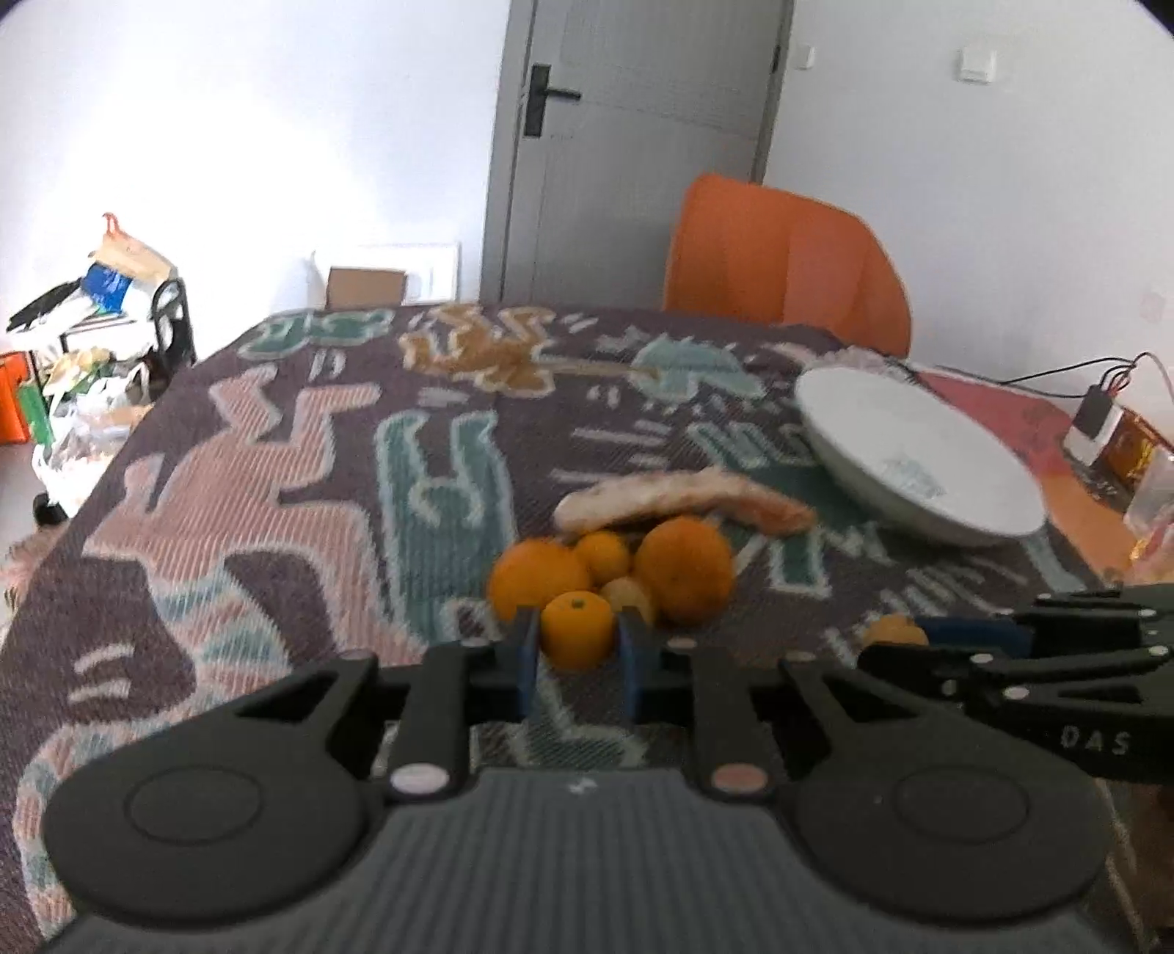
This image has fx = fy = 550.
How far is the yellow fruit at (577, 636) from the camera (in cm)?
13.9
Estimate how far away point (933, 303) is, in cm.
97.9
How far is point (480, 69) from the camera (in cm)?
121.1
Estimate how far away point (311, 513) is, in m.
0.236
